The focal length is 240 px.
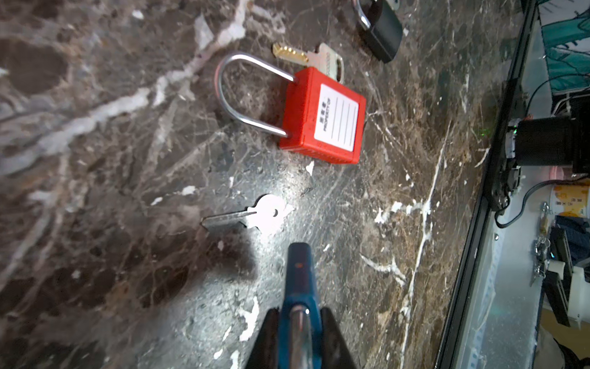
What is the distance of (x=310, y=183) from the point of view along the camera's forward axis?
14.7 cm

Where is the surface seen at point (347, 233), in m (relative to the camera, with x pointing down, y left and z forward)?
(0.032, -0.037, 0.169)

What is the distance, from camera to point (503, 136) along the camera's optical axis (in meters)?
0.338

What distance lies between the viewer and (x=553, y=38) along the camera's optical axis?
1.577 feet

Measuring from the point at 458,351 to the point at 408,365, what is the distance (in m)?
0.116

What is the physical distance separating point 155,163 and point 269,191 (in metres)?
0.055

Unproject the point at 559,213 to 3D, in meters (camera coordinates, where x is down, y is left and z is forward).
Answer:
(0.067, -0.662, 0.588)

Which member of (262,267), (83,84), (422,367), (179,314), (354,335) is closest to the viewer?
(83,84)

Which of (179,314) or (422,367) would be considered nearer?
(179,314)

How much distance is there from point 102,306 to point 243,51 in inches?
4.48

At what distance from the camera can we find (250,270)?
0.126 m

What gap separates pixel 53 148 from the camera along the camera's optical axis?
82 millimetres

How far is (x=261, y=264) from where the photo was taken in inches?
5.11

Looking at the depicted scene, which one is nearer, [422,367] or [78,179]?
[78,179]

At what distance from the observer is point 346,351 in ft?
0.217

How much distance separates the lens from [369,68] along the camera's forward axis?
176mm

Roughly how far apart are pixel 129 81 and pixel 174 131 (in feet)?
0.073

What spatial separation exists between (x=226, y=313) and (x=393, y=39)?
195 millimetres

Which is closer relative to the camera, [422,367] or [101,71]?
[101,71]

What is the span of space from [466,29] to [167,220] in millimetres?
354

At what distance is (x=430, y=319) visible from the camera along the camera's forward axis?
24.9 centimetres

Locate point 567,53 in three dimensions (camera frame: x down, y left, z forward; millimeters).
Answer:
(-256, -571, 490)

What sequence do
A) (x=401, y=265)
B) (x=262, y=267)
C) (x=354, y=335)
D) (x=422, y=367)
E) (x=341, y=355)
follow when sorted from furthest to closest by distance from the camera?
1. (x=422, y=367)
2. (x=401, y=265)
3. (x=354, y=335)
4. (x=262, y=267)
5. (x=341, y=355)
